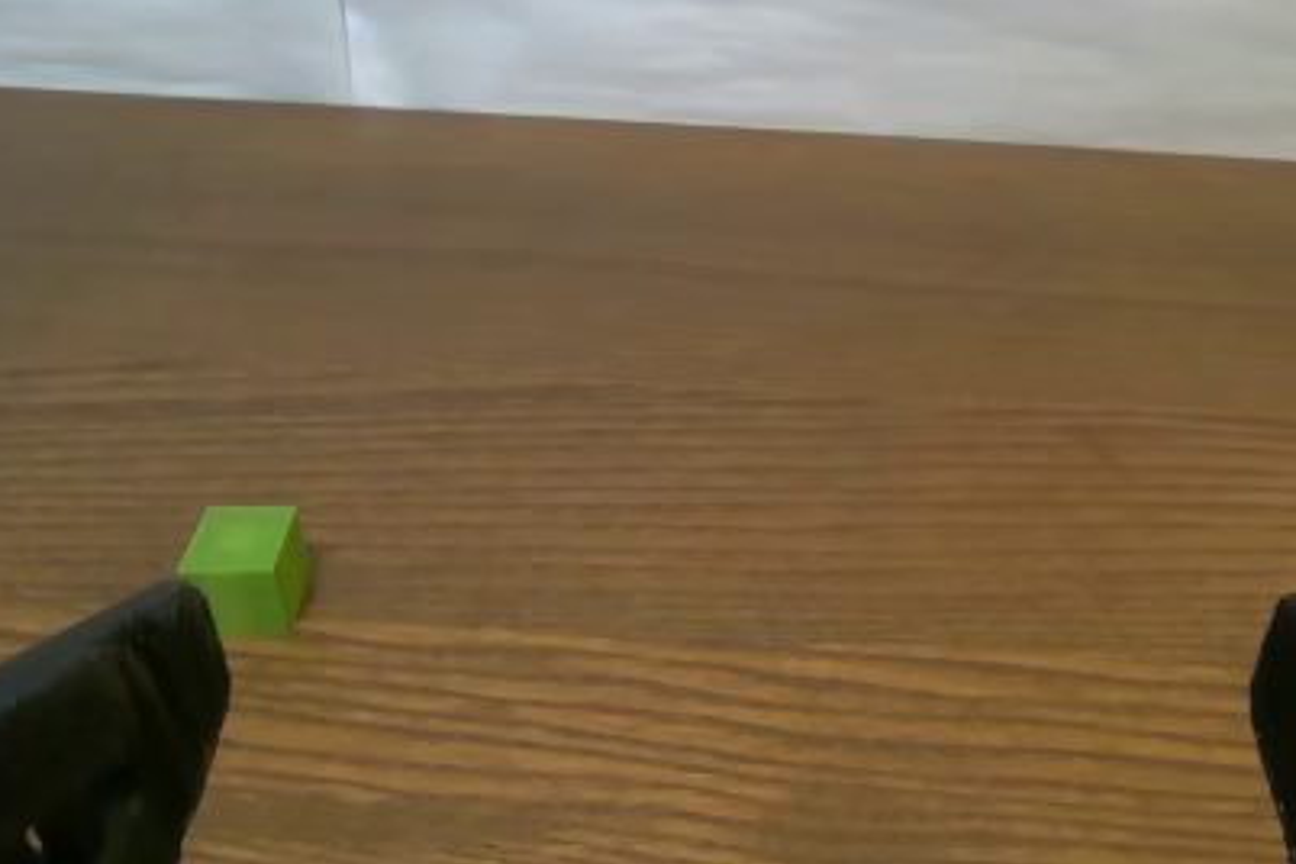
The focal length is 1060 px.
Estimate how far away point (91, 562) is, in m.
0.325
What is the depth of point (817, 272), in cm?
49.6
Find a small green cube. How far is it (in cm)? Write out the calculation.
Position in the image: (246, 556)
Edge pixels: (243, 507), (243, 633)
Apparent size = 633 - 507 = 126 px
True size ≈ 3.5 cm
Depth = focal length × true size / apparent size = 1060 × 3.5 / 126 = 29.4 cm
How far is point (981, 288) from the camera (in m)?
0.492
